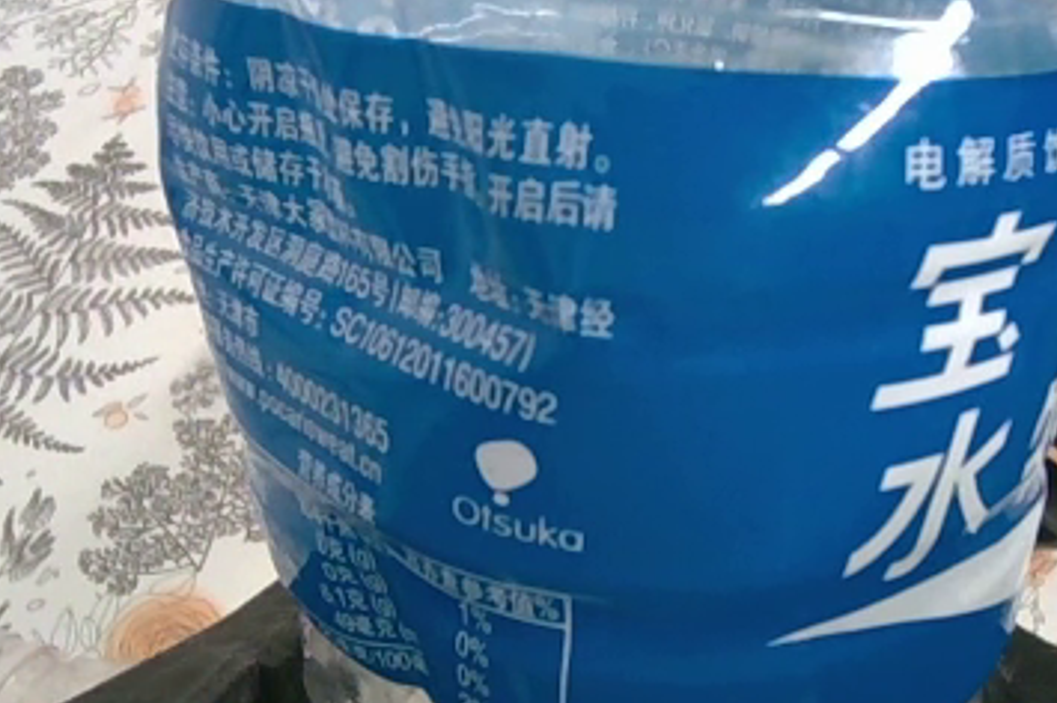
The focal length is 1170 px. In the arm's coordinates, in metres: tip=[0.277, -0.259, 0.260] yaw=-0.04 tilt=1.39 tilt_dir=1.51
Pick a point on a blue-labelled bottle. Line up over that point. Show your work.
Blue-labelled bottle: pixel (632, 290)
Going straight down, the gripper lands at: (629, 557)
Gap right in the image ≈ -0.009 m
Gap up in the image ≈ -0.024 m, ignoring height (the point only appears above the landing spot because of the viewpoint)
Image right, in the arm's axes = (cos(yaw), sin(yaw)) = (cos(-0.04), sin(-0.04)) = (0.999, -0.040)
Image up, in the arm's axes = (-sin(yaw), cos(yaw)) = (0.040, 0.999)
Move = gap right × image right + gap up × image up = -0.009 × (0.999, -0.040) + (-0.024) × (0.040, 0.999) = (-0.010, -0.024) m
Goal = tip + move = (0.277, -0.259) + (-0.010, -0.024) = (0.267, -0.283) m
Distance to move = √((-0.010)² + (-0.024)²) = 0.026 m
Already lined up (within 0.02 m)? 0.026 ≥ 0.02, so no
